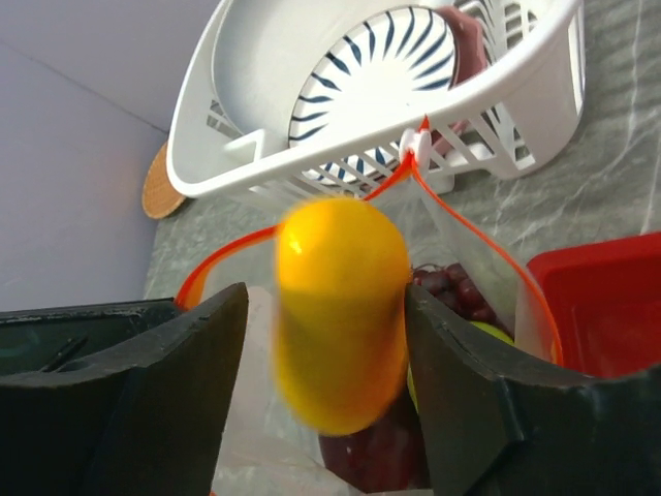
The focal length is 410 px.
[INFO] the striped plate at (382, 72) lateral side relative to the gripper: right
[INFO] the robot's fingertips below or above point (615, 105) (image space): below
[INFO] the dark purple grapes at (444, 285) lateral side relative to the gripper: right
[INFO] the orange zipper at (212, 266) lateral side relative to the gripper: left
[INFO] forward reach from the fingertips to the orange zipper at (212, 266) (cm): 2.2
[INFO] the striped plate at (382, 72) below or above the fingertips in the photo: above
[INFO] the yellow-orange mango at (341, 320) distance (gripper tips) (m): 0.012
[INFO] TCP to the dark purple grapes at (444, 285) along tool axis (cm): 8.6
